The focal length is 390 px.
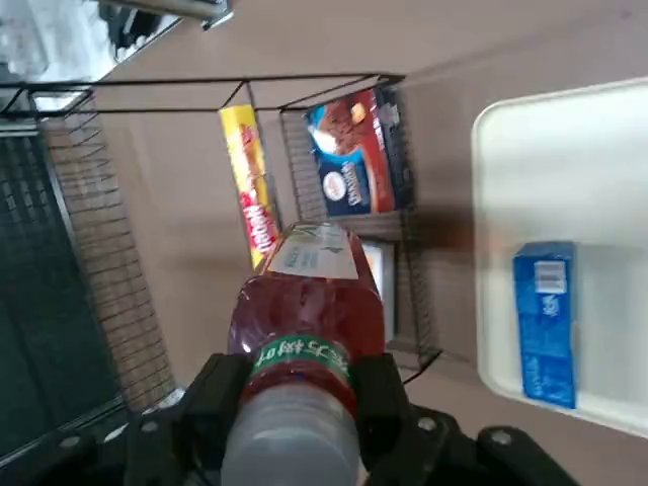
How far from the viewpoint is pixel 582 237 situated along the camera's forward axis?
0.43 meters

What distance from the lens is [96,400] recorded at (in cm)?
168.6

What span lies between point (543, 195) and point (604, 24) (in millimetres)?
171

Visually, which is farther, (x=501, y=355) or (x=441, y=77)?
(x=501, y=355)

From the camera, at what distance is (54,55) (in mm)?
1218

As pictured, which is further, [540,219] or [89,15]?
[89,15]

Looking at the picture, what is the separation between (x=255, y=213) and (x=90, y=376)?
165.7cm

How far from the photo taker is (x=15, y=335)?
4.881 feet

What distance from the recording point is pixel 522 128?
17.22 inches

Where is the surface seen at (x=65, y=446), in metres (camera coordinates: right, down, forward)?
(-0.062, 0.047, 0.091)

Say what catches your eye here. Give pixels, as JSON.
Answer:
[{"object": "black wire shelves", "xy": [92, 252]}, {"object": "Oriental Leaf beverage", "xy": [309, 305]}]

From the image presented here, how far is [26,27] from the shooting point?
121.5 cm

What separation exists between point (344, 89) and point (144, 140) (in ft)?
2.13

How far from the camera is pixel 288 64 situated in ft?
2.07

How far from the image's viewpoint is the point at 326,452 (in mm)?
93

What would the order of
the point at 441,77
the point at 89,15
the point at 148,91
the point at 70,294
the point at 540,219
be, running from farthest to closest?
the point at 70,294
the point at 89,15
the point at 148,91
the point at 441,77
the point at 540,219

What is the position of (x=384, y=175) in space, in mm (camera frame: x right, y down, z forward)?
(73, -91, 500)

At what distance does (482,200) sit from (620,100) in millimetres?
166
